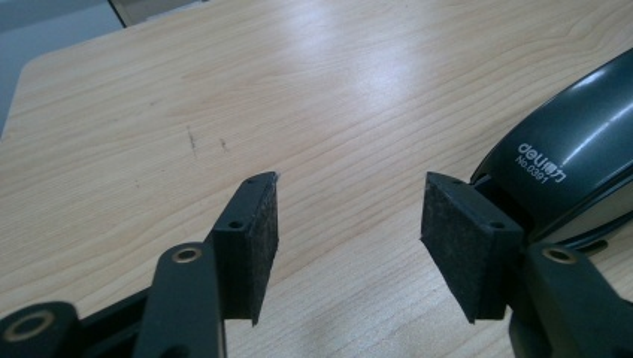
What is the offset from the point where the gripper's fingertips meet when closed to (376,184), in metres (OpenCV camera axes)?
(0.026, -0.004, 0.078)

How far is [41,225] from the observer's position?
20.7 centimetres

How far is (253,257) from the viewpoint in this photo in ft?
0.248

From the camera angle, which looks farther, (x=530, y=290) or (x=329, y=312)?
(x=329, y=312)

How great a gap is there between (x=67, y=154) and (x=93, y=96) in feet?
0.273

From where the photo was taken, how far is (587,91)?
0.125 metres

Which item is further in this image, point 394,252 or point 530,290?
point 394,252

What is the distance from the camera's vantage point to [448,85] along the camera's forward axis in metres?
0.243

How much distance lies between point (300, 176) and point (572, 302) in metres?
0.161

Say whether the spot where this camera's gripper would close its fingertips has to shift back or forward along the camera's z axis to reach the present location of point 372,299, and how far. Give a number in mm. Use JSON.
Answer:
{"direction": "forward", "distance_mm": 35}

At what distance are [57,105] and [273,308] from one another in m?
0.304

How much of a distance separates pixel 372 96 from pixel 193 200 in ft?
0.489

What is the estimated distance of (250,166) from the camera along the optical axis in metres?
0.216

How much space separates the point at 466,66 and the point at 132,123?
0.908ft

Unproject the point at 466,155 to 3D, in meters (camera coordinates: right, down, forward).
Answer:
(0.091, -0.014, 0.196)

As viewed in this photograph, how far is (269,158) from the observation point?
21.8 cm

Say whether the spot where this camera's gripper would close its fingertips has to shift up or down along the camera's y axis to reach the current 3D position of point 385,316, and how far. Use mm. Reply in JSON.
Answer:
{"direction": "down", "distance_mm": 54}

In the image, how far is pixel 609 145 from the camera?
0.116 meters

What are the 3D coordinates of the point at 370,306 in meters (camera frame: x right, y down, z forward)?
(0.024, 0.058, 0.146)

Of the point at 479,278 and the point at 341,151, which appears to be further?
the point at 341,151

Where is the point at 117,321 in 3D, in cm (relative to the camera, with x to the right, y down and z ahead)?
(-3.9, 2.8, 6.3)

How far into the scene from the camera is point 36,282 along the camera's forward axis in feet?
0.589

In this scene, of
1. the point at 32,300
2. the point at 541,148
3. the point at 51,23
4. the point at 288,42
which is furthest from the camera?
the point at 51,23

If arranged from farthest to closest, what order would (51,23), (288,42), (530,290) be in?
(51,23), (288,42), (530,290)

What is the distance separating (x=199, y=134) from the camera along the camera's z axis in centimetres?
24.6

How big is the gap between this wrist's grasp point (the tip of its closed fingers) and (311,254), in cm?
6.4

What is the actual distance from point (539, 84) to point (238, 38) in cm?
28.2
